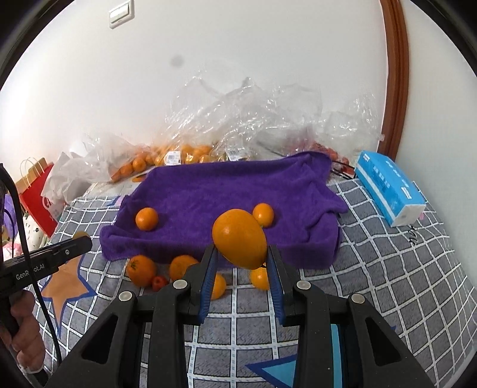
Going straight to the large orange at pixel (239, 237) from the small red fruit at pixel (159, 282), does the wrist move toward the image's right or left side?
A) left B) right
B) right
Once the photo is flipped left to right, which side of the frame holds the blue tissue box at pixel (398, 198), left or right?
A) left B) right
A) left
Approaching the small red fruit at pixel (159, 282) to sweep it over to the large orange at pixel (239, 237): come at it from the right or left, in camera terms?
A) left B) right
A) left
